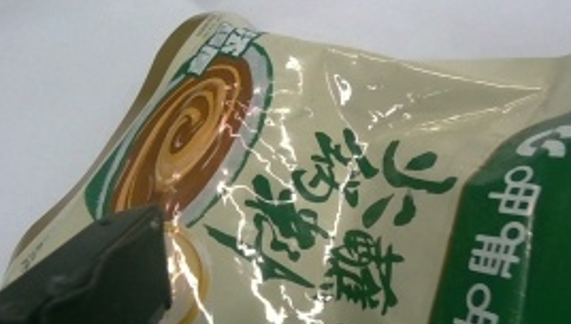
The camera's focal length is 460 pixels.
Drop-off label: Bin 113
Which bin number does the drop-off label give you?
Bin 113.
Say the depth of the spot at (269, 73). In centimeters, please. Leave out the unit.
14.4
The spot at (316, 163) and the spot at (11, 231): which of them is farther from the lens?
spot at (11, 231)
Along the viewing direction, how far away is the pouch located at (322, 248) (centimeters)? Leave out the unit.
12.1
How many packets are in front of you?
There is one packet.
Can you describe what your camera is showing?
A shiny beige and green packet with green Chinese lettering and a picture of a bowl of swirled brown food lies on a pale surface, with a black gripper part at the lower left.
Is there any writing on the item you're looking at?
Yes, it has Chinese characters on it.
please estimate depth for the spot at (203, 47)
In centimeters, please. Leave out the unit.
15.5
